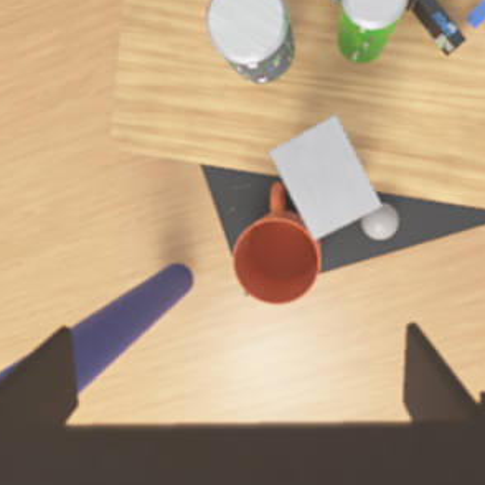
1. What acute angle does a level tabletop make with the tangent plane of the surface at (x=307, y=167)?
0 degrees.
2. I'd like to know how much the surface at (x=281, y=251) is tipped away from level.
0 degrees.
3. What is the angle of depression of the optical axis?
76 degrees.
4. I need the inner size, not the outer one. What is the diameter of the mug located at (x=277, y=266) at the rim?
8 centimeters.
